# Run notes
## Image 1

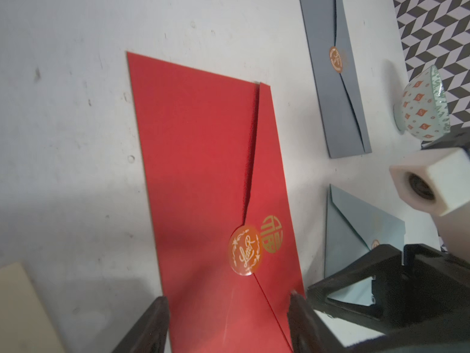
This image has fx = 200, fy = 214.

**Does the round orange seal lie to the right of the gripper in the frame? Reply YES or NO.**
YES

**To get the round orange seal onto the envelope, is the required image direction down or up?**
up

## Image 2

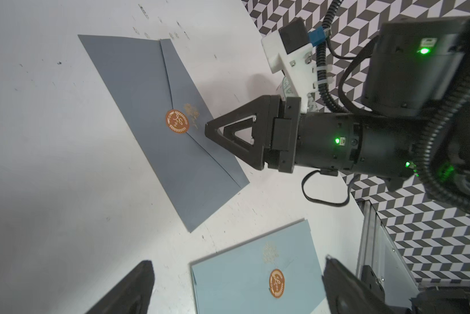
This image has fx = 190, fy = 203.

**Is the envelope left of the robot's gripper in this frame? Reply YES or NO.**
YES

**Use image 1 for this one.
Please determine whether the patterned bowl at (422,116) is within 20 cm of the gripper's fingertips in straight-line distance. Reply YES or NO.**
NO

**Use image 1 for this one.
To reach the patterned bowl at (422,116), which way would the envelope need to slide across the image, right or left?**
right

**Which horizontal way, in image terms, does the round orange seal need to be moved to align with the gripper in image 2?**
right

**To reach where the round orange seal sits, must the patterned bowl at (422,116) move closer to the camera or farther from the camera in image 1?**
closer

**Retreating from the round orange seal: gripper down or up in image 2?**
down

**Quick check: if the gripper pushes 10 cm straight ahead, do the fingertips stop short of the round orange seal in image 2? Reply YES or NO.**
YES

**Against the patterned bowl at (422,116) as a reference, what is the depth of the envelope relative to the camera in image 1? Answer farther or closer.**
closer

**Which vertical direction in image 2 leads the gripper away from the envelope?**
down

